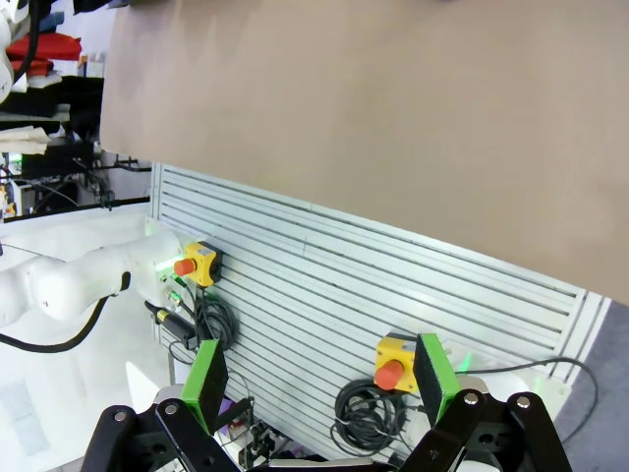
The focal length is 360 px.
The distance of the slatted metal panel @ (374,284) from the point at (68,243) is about 90 cm.
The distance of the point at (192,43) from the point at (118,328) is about 123 cm.
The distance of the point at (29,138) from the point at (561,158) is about 196 cm.
